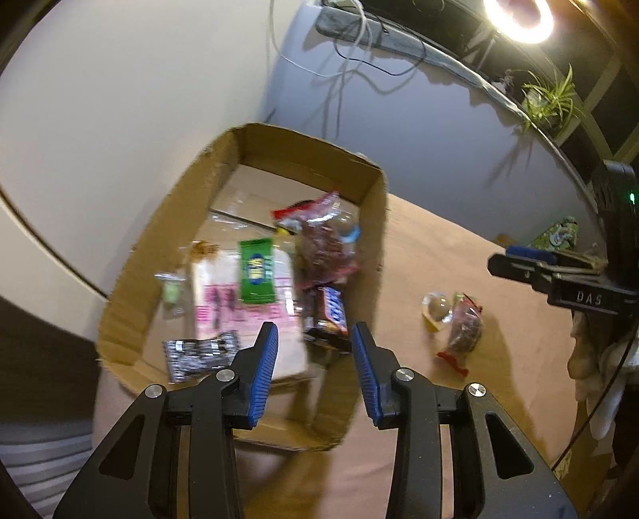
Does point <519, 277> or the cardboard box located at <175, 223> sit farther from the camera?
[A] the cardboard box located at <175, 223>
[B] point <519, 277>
A
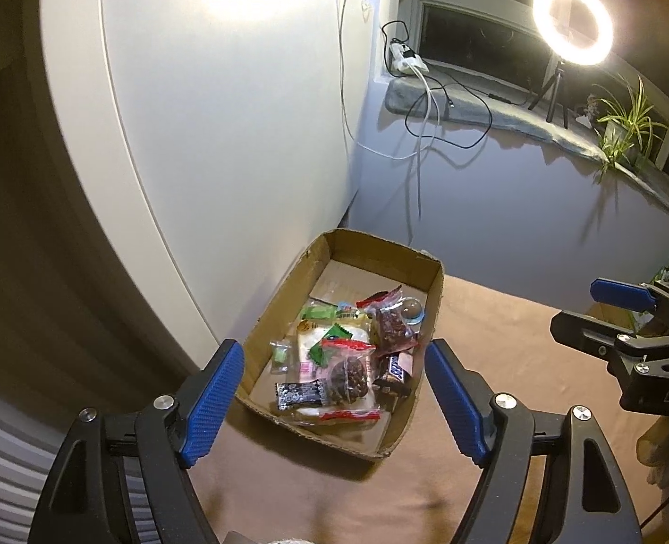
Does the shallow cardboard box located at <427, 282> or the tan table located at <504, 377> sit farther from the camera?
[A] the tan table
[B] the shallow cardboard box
B
